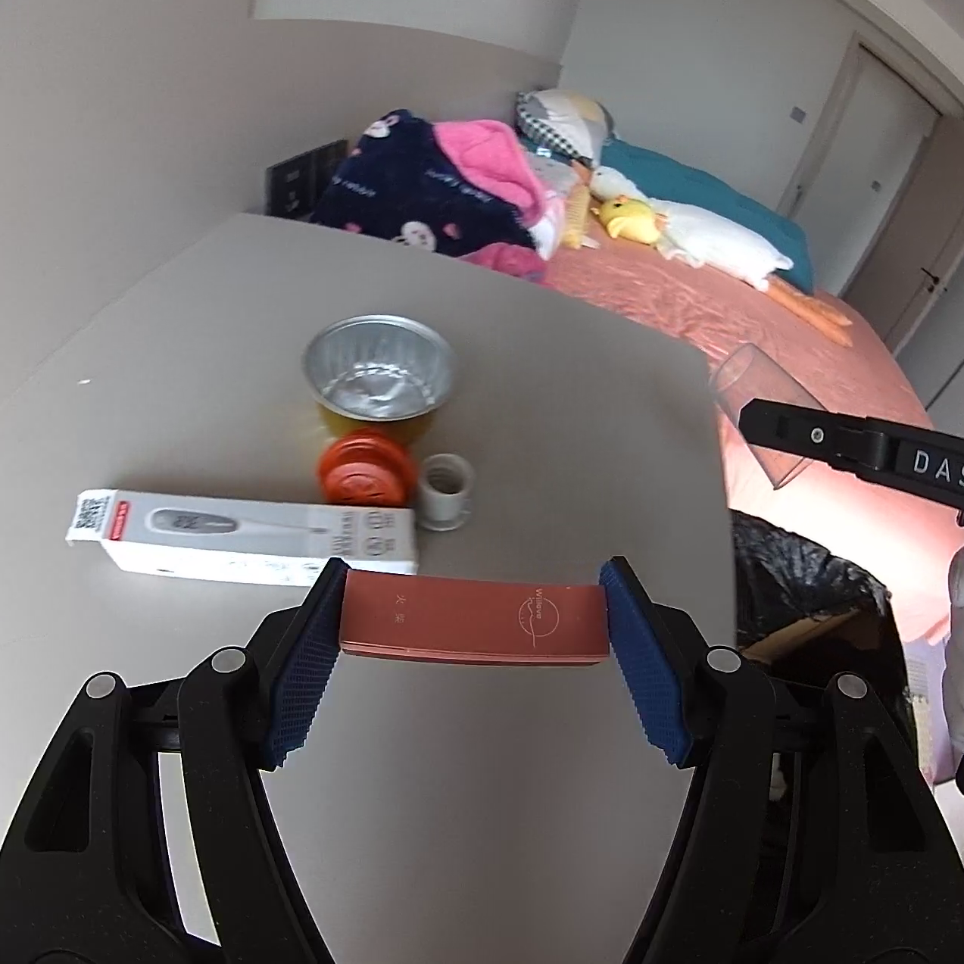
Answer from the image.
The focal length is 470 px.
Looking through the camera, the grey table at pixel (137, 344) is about 25.5cm away.
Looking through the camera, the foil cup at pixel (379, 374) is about 27.7cm away.
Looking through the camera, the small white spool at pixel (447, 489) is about 22.0cm away.
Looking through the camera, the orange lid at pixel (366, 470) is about 19.1cm away.
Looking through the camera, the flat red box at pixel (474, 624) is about 10.4cm away.
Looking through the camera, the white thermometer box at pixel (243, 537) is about 17.0cm away.
